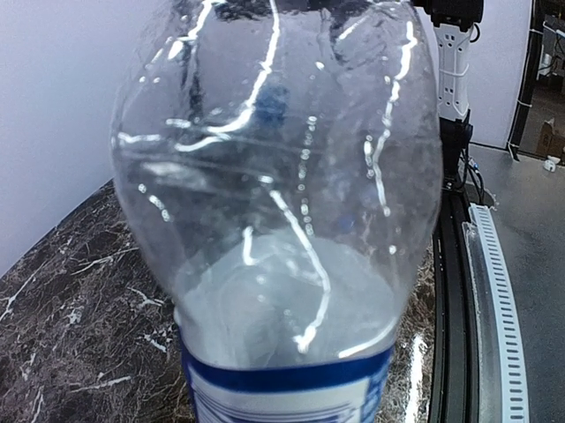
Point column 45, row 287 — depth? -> roughly 39.0 cm
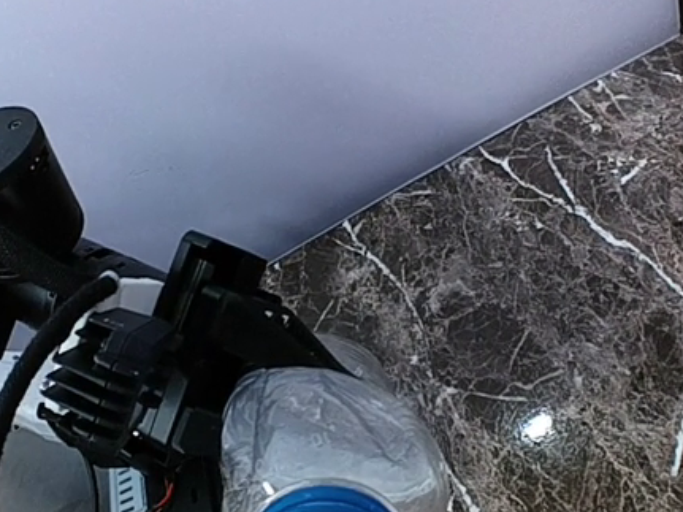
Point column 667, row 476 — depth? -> roughly 29.4 cm
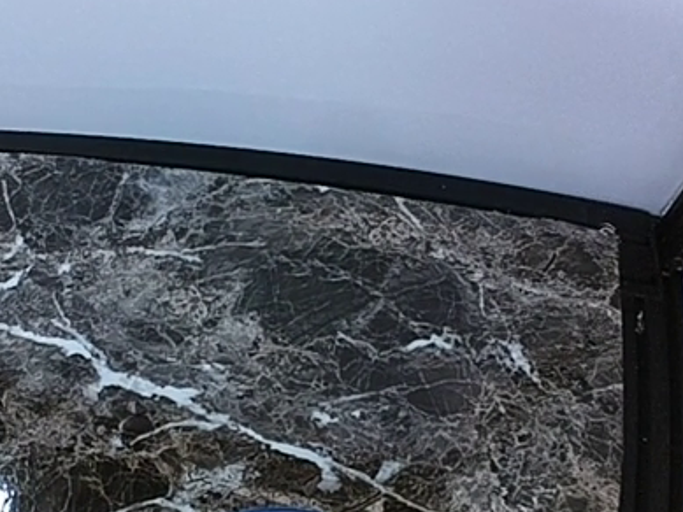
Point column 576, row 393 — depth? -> roughly 30.2 cm
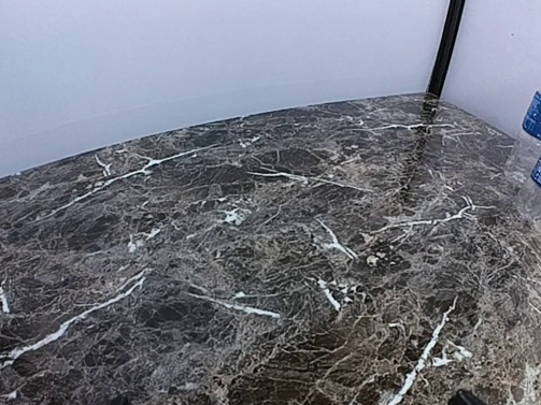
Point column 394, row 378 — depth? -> roughly 26.2 cm
